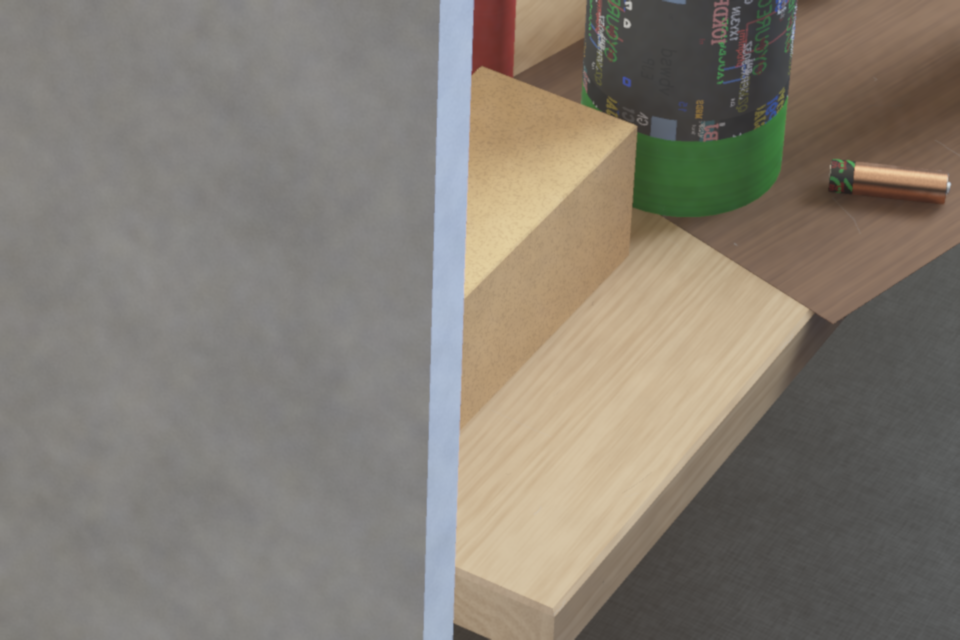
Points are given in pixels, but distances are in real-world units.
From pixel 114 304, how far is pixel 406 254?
13.5cm

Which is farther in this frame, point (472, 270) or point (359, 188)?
point (472, 270)

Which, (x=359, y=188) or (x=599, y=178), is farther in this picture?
(x=599, y=178)

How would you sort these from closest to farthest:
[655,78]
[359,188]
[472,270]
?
[359,188]
[472,270]
[655,78]

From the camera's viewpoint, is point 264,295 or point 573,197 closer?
point 264,295

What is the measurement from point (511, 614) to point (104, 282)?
0.247m

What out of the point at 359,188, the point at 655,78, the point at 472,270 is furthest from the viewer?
the point at 655,78

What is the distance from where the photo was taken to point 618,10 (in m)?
1.628

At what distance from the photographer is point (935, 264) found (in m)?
2.860

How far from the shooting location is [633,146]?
5.307 feet

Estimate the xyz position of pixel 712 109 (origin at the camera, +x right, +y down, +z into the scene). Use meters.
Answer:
(0.097, -0.087, 1.643)

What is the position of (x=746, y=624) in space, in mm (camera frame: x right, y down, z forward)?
(173, 197, 2564)

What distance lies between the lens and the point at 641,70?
1636 mm

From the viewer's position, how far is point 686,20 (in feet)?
5.295

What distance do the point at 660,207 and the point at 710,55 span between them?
82 mm

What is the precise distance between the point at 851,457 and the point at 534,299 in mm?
1137

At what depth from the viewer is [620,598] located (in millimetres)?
2580

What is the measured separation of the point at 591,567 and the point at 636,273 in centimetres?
18.0

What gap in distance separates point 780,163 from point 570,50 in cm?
12.4

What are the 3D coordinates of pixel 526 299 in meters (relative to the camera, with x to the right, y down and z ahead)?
(0.019, -0.008, 1.578)

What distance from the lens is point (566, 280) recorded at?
5.271 ft

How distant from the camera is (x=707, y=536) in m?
2.628

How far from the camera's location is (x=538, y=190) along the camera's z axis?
1.577 m
